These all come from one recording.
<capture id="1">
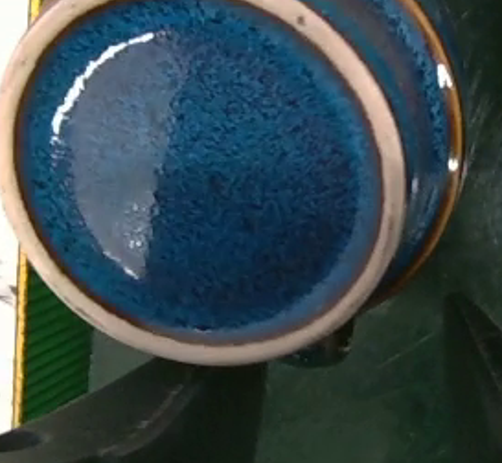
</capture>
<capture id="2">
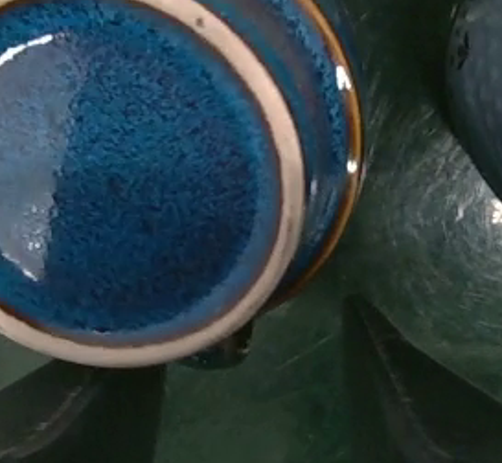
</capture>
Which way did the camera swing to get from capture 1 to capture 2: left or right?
right
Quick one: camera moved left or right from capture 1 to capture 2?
right
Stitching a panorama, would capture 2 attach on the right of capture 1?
yes
